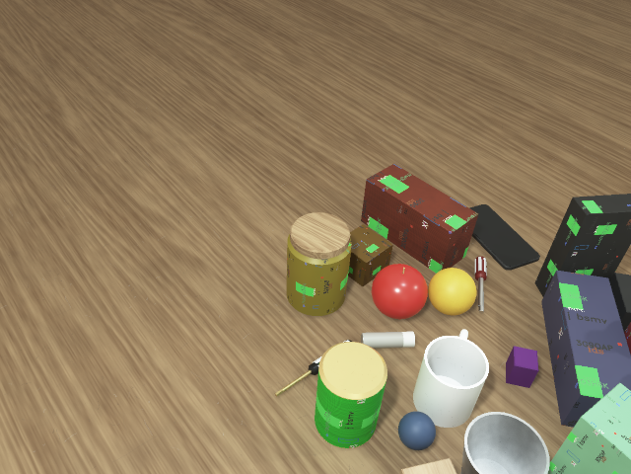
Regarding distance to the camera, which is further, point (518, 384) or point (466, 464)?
point (518, 384)

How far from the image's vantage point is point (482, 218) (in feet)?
3.177

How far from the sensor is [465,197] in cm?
102.5

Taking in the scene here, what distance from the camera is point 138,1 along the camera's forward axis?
5.381ft

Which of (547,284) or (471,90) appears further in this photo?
(471,90)

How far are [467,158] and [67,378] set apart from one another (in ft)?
2.630

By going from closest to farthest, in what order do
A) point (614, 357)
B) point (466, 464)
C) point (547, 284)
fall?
1. point (466, 464)
2. point (614, 357)
3. point (547, 284)

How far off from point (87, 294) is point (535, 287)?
2.169 ft

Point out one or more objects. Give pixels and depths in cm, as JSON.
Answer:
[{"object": "ball", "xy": [416, 431], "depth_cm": 63.6}, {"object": "box", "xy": [368, 255], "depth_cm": 82.6}]

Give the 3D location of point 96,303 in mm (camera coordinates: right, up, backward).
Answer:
(-308, -94, -802)

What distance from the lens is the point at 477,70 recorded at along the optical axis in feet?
4.622

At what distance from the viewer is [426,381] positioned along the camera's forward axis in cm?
65.8

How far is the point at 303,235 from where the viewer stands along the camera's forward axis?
2.423 ft

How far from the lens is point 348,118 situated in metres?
1.211

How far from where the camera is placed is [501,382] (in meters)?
0.736

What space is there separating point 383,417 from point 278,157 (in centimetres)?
56.4

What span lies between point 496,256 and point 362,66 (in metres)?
0.687

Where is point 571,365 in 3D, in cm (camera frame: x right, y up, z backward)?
(30.9, -15.6, -69.0)
